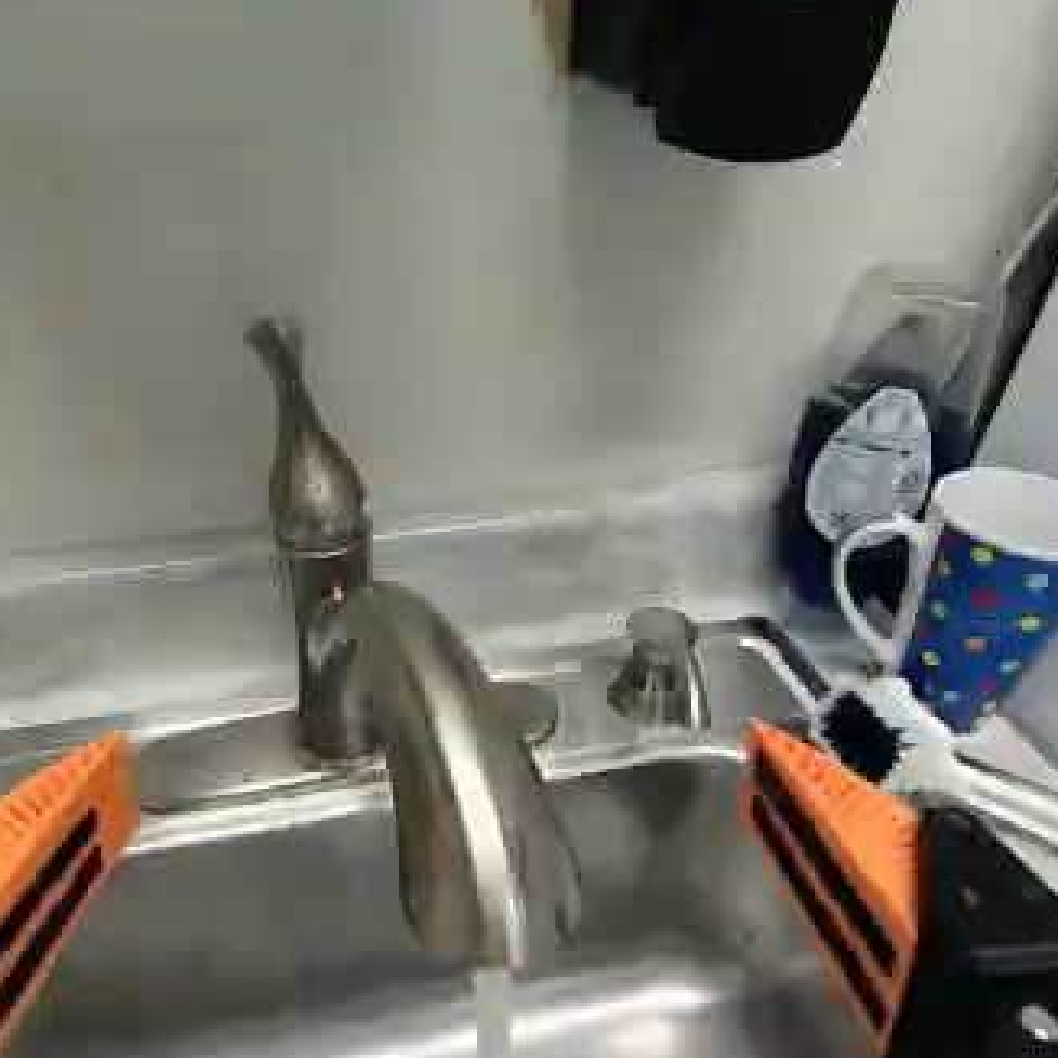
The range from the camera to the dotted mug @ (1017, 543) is 41.4 cm.
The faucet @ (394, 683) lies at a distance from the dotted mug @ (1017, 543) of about 37.2 cm.
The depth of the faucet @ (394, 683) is 24.3 cm.
